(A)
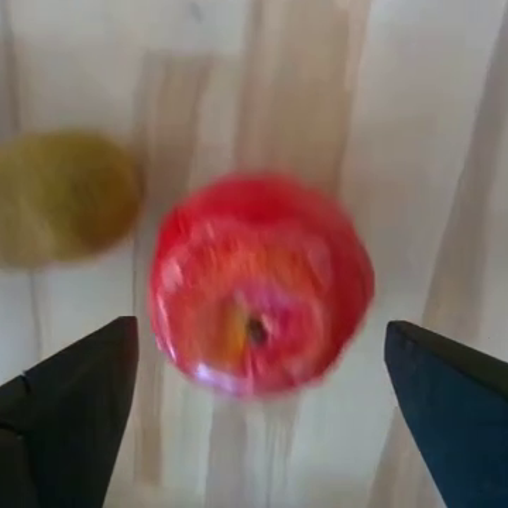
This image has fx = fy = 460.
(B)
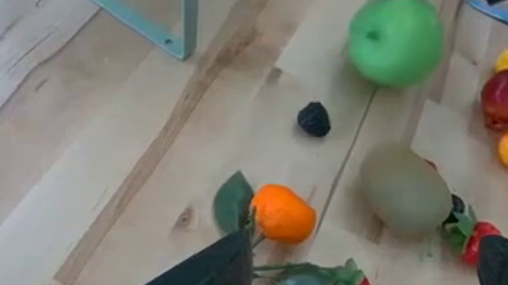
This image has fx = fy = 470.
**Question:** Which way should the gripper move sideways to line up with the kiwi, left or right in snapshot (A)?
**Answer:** Left

